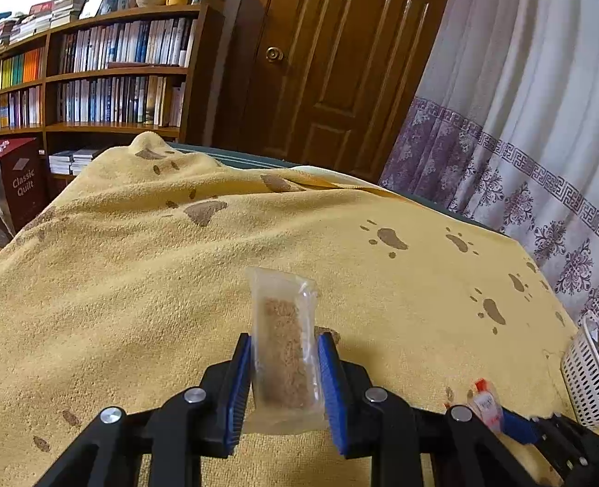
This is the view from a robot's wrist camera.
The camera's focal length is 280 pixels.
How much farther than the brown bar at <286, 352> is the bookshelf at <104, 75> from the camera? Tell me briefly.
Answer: I'd say 27.6 inches.
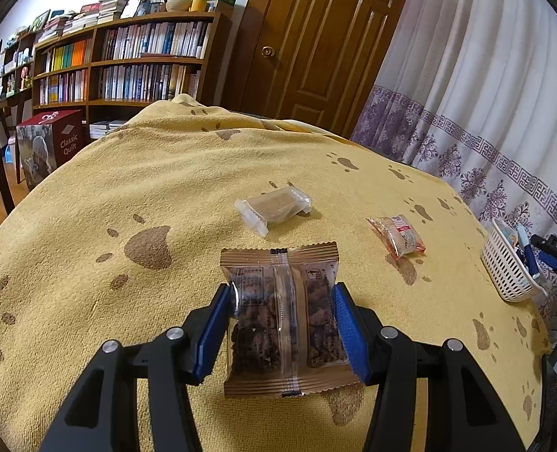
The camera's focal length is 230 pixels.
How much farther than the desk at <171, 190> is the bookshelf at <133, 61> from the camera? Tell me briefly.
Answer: I'd say 25.2 inches.
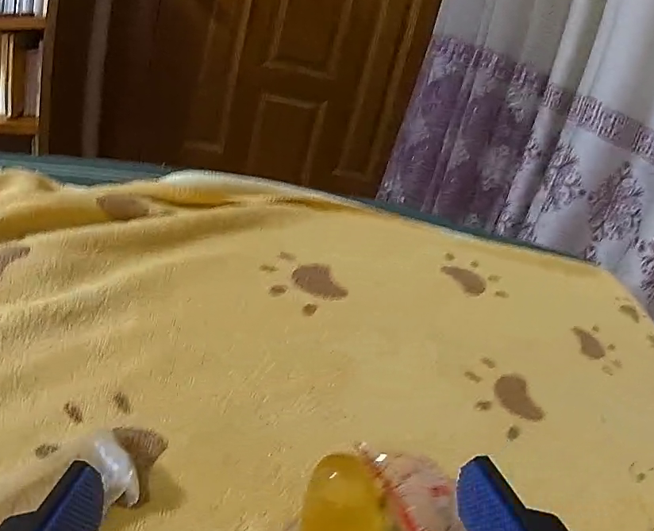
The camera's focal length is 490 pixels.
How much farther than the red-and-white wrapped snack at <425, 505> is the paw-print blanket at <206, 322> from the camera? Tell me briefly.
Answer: I'd say 4.4 inches.
